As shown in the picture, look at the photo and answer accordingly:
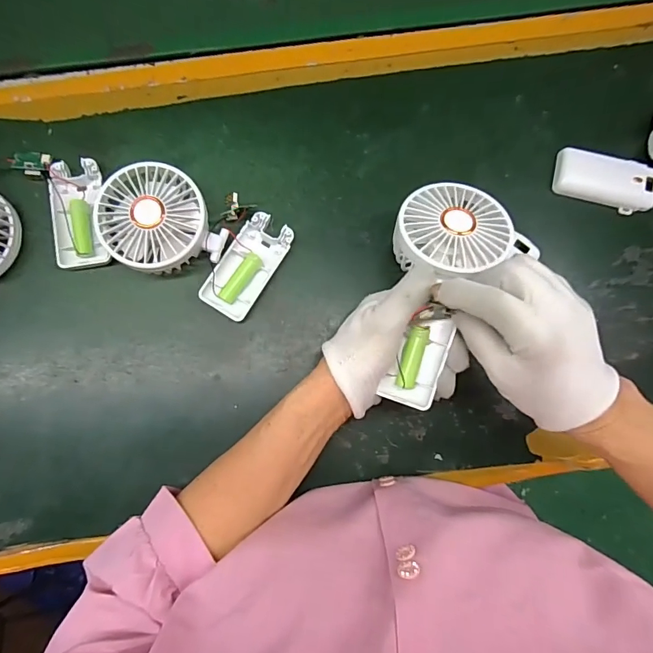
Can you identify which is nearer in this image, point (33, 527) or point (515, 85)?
point (33, 527)

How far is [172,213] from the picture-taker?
0.34 metres

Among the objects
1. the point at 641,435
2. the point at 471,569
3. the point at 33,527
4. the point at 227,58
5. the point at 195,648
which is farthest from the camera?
the point at 227,58

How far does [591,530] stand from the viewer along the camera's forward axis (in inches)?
41.04

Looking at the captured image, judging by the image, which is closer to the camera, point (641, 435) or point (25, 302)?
point (641, 435)

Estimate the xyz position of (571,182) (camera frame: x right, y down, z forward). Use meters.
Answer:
(0.225, -0.134, 0.408)

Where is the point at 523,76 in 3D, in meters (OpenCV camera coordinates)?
(0.190, -0.244, 0.426)

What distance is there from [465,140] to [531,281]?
0.663 ft

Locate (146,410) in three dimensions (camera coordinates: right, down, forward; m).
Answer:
(-0.157, 0.073, 0.354)

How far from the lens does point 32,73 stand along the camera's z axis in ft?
1.26

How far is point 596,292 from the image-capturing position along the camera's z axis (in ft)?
1.35

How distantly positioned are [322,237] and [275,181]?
0.07 meters

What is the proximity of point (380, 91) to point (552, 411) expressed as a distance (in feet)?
1.06

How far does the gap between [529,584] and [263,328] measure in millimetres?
258

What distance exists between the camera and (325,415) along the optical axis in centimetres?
30.8

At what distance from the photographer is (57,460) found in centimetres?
34.3

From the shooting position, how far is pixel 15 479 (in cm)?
33.7

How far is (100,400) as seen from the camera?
1.155 ft

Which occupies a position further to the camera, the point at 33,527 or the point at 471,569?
the point at 33,527

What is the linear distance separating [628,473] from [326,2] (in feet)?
1.67

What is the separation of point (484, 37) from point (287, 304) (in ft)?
1.07

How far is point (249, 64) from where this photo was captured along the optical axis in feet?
1.32

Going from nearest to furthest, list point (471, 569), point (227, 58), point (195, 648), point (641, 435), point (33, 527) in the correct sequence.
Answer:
point (195, 648) → point (471, 569) → point (641, 435) → point (33, 527) → point (227, 58)
